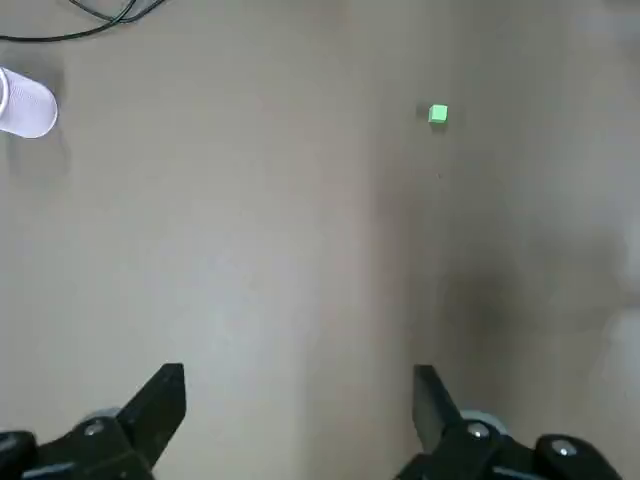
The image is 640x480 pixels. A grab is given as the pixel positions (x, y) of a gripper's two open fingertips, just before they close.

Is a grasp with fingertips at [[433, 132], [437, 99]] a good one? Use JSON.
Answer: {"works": true}

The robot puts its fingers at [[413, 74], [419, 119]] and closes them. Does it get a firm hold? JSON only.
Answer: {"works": false, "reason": "misses"}

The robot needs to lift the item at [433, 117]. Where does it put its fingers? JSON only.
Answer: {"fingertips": [[421, 115], [451, 116]]}

